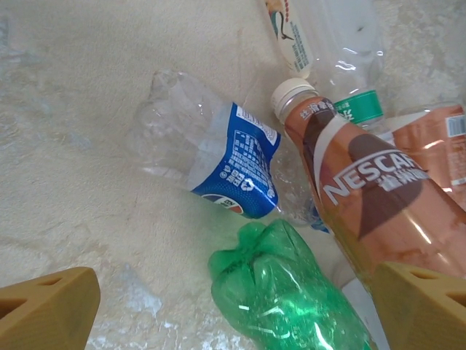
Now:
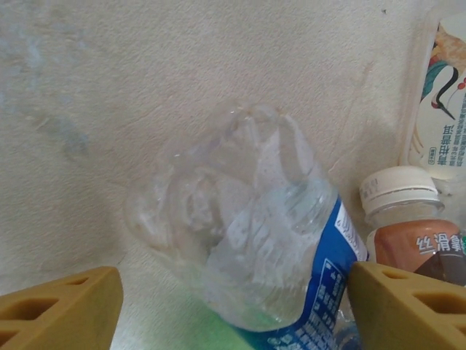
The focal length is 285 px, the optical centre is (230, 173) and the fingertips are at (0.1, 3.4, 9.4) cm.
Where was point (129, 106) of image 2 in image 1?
[104, 113]
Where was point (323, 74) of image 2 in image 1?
[210, 49]
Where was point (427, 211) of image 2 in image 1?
[303, 98]
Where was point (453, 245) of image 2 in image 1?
[320, 106]
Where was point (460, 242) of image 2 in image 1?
[326, 104]
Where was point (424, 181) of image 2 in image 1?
[299, 83]
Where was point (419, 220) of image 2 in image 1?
[299, 104]
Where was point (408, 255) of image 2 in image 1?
[300, 125]
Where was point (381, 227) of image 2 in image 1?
[285, 119]
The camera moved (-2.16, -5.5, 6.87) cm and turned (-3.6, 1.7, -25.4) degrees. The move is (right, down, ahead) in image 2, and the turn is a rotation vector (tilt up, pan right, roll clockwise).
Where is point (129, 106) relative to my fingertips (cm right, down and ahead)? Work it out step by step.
In image 1: (104, 113)
Lens distortion: small
With the camera's turn undone = (104, 113) rotated by (3.6, -1.7, 25.4) degrees = (135, 42)
Parallax in y = 42 - 106 = -64 px
Pixels from centre = 42 - 173 = -131 px
Depth = (focal length · move down - pixels from centre · move ahead) / parallax = (285 · (-5.5) - (-131) · 6.87) / (-64) = (-1567.5 - (-899.97)) / (-64) = -667.53 / (-64) = 10.4 cm
Right of the camera = (x - centre x) · depth / focal length = (129 - 230) · 10.4 / 285 = -3.7 cm
Down from the camera = (y - centre y) · depth / focal length = (106 - 173) · 10.4 / 285 = -2.4 cm
Offset = (right, down, depth) - fingertips = (-3.7, -2.4, 10.4) - (0.1, 3.4, 9.4) = (-3.8, -5.8, 1.0) cm
Would the fingertips close on that exact spot? no
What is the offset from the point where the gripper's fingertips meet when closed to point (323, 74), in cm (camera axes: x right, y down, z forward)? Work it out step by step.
In image 1: (210, 49)
Lens distortion: small
With the camera's turn undone = (210, 49) rotated by (3.6, -1.7, 25.4) degrees = (262, 29)
Parallax in x = 262 - 323 = -61 px
Pixels from centre = 262 - 230 = 32 px
Depth = (focal length · move right - pixels from centre · move ahead) / parallax = (285 · (-2.16) - 32 · 6.87) / (-61) = (-615.6 - 219.84) / (-61) = -835.44 / (-61) = 13.7 cm
Right of the camera = (x - centre x) · depth / focal length = (323 - 230) · 13.7 / 285 = 4.5 cm
Down from the camera = (y - centre y) · depth / focal length = (74 - 173) · 13.7 / 285 = -4.8 cm
Offset = (right, down, depth) - fingertips = (4.5, -4.8, 13.7) - (0.1, 3.4, 9.4) = (4.4, -8.2, 4.3) cm
Would the fingertips close on that exact spot? no
